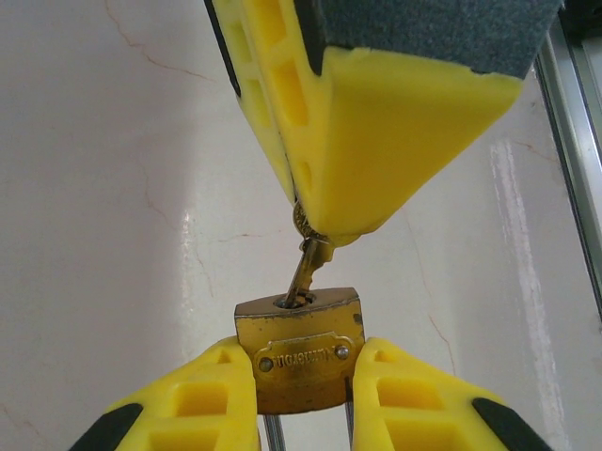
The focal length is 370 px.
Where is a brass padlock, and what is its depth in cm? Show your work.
Pixel: (304, 349)
Opposite edges: (250, 359), (363, 343)
Span in the image = sqrt((363 - 250)**2 + (359 - 343)**2) = 114 px
Physical span ~ 2.6 cm
Depth = focal length * physical span / span in the image = 370 * 2.6 / 114 = 8.4 cm
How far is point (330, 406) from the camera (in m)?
0.086
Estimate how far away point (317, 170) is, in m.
0.064
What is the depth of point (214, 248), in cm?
24.4
